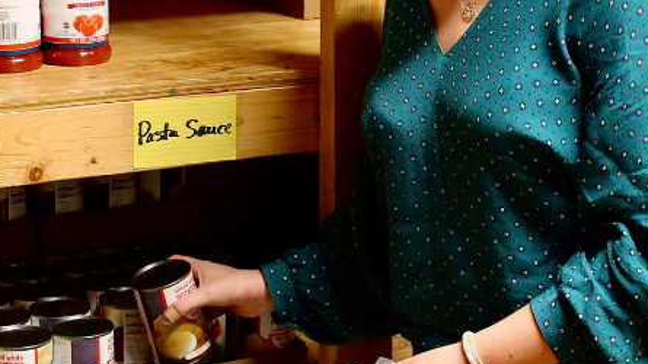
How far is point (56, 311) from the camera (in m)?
1.32
